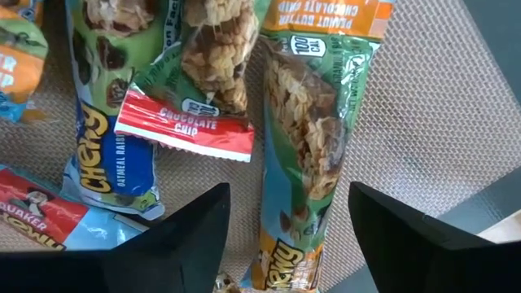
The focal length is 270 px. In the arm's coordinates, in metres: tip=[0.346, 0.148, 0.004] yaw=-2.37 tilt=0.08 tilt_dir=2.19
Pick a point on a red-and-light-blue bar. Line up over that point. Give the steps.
Red-and-light-blue bar: pixel (49, 216)
Spot straight below the gripper: (289, 192)
Offset right in the picture ≈ -0.088 m
Offset up in the picture ≈ 0.001 m
Picture right, in the arm's axes = (cos(yaw), sin(yaw)) = (cos(-2.37), sin(-2.37)) = (-0.717, -0.697)
Picture up, in the arm's axes = (-sin(yaw), cos(yaw)) = (0.697, -0.717)
Move = offset right × picture right + offset up × picture up = -0.088 × (-0.717, -0.697) + 0.001 × (0.697, -0.717) = (0.064, 0.061) m
New position = tip + move = (0.346, 0.148) + (0.064, 0.061) = (0.410, 0.209) m
Length of the move = √(0.064² + 0.061²) = 0.088 m
Lined up before the move (within 0.02 m)? 0.088 ≥ 0.02, so no
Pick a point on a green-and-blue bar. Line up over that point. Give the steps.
Green-and-blue bar: pixel (102, 139)
Spot straight below the gripper: (289, 192)
Offset right in the picture ≈ -0.060 m
Offset up in the picture ≈ 0.032 m
Picture right, in the arm's axes = (cos(yaw), sin(yaw)) = (cos(-2.37), sin(-2.37)) = (-0.717, -0.697)
Picture up, in the arm's axes = (-sin(yaw), cos(yaw)) = (0.697, -0.717)
Move = offset right × picture right + offset up × picture up = -0.060 × (-0.717, -0.697) + 0.032 × (0.697, -0.717) = (0.065, 0.019) m
New position = tip + move = (0.346, 0.148) + (0.065, 0.019) = (0.411, 0.167) m
Length of the move = √(0.065² + 0.019²) = 0.068 m
Lined up before the move (within 0.02 m)? 0.068 ≥ 0.02, so no
